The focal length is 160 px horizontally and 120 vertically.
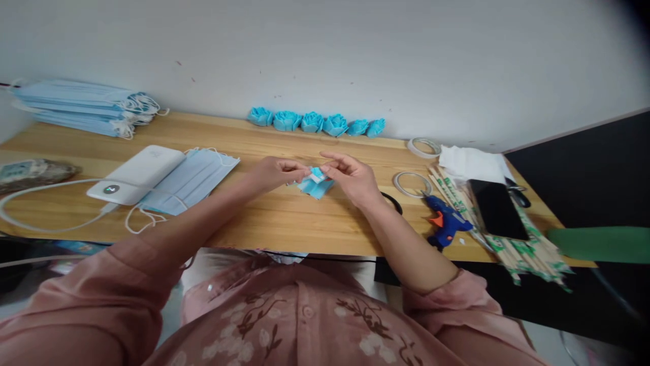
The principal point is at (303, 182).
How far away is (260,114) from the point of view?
38.1 cm

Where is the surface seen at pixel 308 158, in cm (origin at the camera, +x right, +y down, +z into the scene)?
(1.1, -7.4, 37.4)

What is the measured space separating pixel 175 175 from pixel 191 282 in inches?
13.08

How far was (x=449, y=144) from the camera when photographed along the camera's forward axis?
0.48 m

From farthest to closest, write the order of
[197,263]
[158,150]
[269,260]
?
[269,260]
[197,263]
[158,150]

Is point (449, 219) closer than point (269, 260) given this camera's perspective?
Yes

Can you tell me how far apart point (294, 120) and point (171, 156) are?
0.28m

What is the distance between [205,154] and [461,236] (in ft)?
1.86

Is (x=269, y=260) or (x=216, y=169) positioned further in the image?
(x=269, y=260)

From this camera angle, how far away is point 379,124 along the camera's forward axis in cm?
40.5

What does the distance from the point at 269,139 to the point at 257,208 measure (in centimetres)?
22.2

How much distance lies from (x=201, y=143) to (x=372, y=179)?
0.37 meters

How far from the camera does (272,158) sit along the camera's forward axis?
0.25 m

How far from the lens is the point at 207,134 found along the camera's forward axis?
37.5 centimetres

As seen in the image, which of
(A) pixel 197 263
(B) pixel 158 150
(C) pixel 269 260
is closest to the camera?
(B) pixel 158 150

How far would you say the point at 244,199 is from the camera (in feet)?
0.72

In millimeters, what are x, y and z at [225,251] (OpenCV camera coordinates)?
(-206, 242, 420)

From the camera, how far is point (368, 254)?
0.908 ft

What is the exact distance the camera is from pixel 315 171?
0.885 ft

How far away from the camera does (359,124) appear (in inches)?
16.16

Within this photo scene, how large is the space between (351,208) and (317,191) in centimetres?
8.1

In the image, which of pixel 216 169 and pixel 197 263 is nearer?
pixel 216 169

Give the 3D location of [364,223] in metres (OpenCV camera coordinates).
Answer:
(0.117, 0.104, 0.303)
